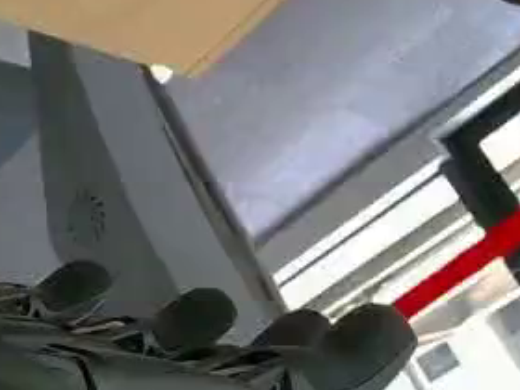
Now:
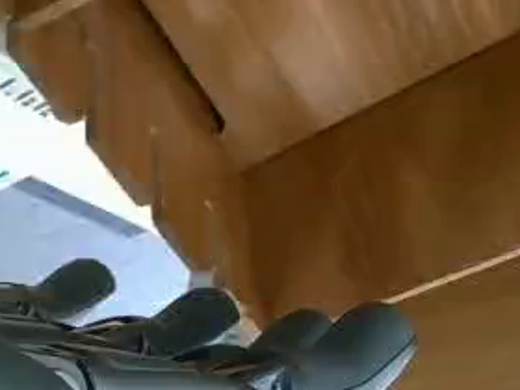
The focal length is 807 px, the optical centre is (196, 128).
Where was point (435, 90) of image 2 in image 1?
out of view
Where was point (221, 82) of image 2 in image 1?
out of view
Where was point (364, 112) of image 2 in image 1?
out of view
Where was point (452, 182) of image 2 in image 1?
out of view
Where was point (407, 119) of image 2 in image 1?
out of view
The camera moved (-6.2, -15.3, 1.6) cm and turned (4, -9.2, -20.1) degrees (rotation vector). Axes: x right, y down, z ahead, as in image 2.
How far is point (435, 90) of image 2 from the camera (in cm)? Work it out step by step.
Match in image 1: out of view, so can't triangulate
Estimated depth ≈ 20.0 cm
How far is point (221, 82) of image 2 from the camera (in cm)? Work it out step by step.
Match in image 1: out of view, so can't triangulate
Estimated depth ≈ 21.0 cm
